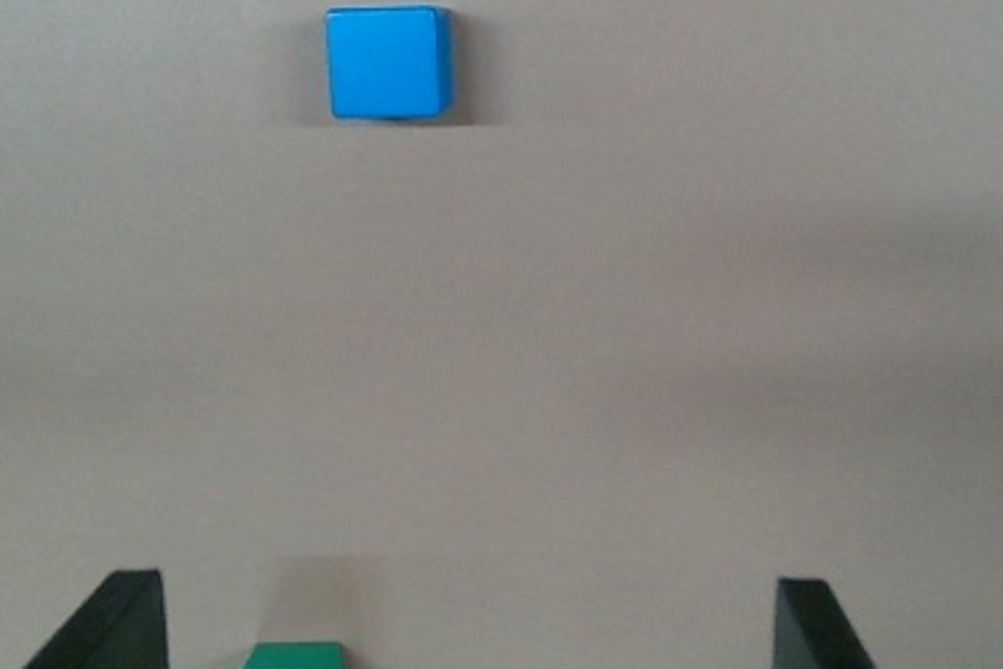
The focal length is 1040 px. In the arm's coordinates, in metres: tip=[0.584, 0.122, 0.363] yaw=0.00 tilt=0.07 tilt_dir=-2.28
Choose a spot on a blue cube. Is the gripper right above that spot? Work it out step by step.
Blue cube: pixel (389, 65)
Spot straight below the gripper: (552, 223)
Gap right in the image ≈ -0.071 m
Gap up in the image ≈ 0.081 m
Image right, in the arm's axes = (cos(yaw), sin(yaw)) = (cos(0.00), sin(0.00)) = (1.000, 0.000)
Image up, in the arm's axes = (-sin(yaw), cos(yaw)) = (0.000, 1.000)
Move = gap right * image right + gap up * image up = -0.071 * (1.000, 0.000) + 0.081 * (0.000, 1.000) = (-0.071, 0.081) m
Goal = tip + move = (0.584, 0.122) + (-0.071, 0.081) = (0.513, 0.203) m
Length of the move = sqrt((-0.071)^2 + 0.081^2) = 0.108 m
Lined up (within 0.02 m)? 0.108 >= 0.02, so no
